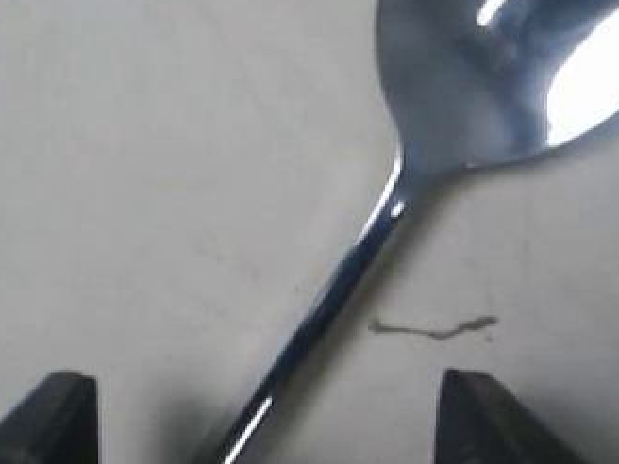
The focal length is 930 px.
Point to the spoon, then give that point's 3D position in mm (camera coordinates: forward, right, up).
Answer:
(550,25), at (123, 32, 27)

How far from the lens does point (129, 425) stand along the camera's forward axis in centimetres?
14.5

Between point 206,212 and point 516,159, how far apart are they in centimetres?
4.5

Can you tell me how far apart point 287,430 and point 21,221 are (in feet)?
0.167

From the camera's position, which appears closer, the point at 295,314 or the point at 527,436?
the point at 527,436

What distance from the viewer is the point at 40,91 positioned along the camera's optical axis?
5.40 inches

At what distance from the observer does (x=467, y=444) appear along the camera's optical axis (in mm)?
105

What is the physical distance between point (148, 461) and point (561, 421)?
0.063 metres

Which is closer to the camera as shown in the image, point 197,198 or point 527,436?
point 527,436

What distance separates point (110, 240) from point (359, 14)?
1.96 inches

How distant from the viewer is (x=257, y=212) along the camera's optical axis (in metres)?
0.138

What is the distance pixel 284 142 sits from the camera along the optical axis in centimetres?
13.6

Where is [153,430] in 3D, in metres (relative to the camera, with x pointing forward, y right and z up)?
(0.145, -0.024, -0.031)

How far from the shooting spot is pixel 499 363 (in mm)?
139

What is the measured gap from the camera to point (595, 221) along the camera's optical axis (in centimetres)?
13.4

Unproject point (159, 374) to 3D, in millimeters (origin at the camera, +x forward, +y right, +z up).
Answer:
(143, -23, -22)

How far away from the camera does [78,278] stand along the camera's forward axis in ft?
0.460
